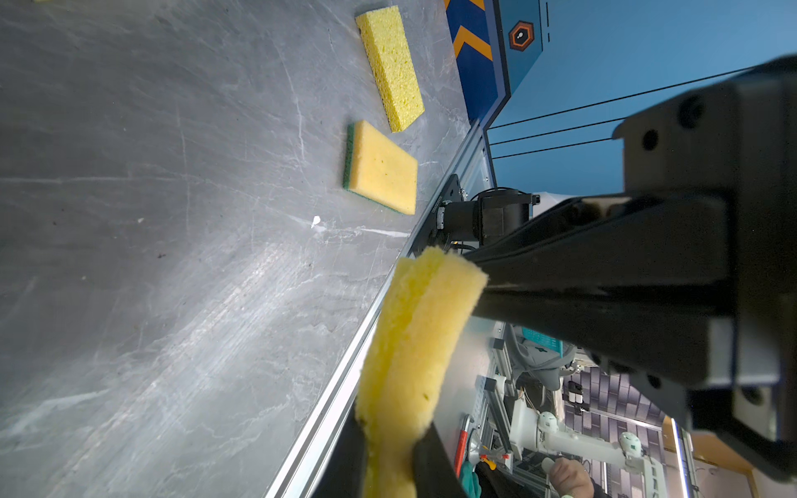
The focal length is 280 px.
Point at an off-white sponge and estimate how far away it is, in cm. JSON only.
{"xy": [433, 294], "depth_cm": 7.8}
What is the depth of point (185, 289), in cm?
17.8
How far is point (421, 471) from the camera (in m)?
0.063
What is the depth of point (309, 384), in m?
0.260
